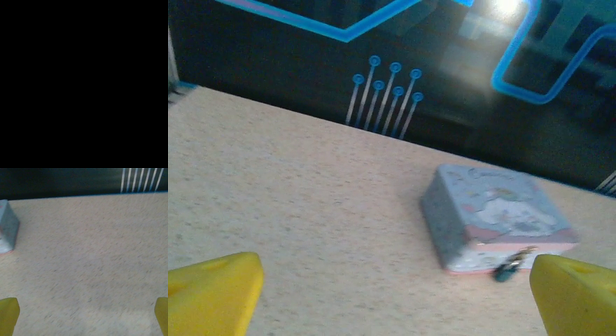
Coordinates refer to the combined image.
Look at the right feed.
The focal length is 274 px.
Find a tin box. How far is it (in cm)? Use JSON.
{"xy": [493, 217], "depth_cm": 33.0}
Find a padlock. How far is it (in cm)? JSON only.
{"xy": [507, 270], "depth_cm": 34.1}
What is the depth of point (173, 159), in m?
0.342
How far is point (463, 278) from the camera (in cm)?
34.4
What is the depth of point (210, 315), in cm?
6.9
